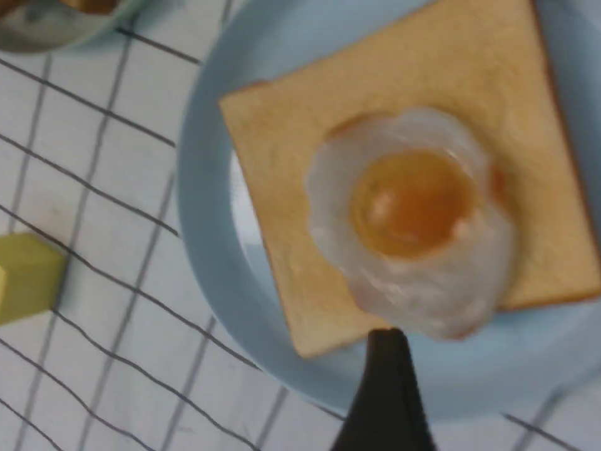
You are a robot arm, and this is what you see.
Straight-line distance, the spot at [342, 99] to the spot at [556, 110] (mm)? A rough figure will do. 72 mm
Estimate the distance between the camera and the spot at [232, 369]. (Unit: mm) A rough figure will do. 275 mm
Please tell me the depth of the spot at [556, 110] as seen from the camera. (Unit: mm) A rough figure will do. 180 mm
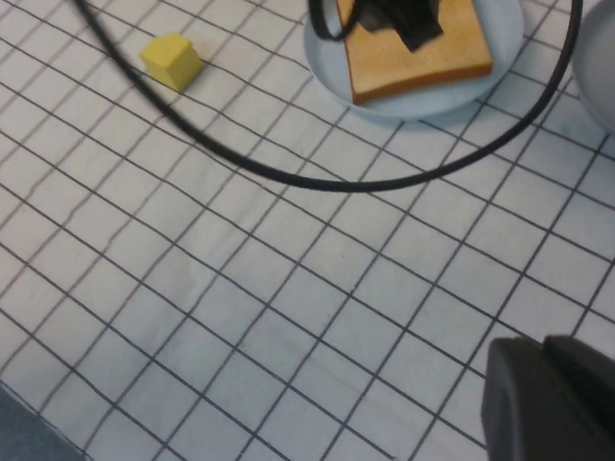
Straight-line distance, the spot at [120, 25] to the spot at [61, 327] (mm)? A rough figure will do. 316 mm
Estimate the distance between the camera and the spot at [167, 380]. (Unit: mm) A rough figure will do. 428 mm
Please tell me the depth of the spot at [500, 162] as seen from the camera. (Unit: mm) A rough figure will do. 465 mm
